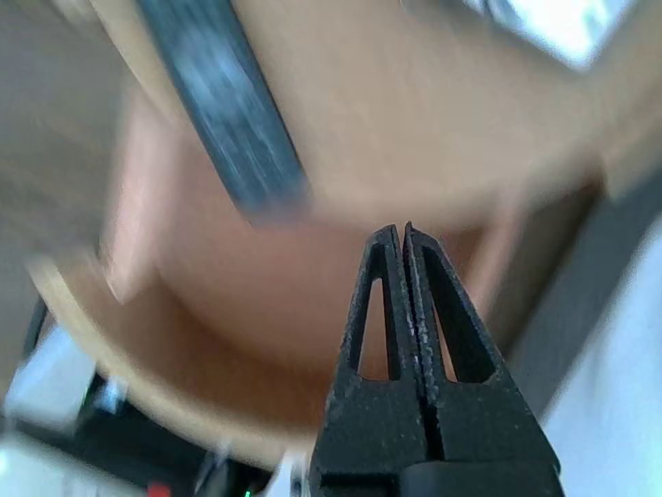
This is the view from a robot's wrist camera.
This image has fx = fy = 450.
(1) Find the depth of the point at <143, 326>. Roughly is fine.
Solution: 38 cm
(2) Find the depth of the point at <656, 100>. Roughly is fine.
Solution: 24 cm
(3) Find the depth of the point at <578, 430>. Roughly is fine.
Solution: 52 cm
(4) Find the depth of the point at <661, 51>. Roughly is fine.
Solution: 23 cm
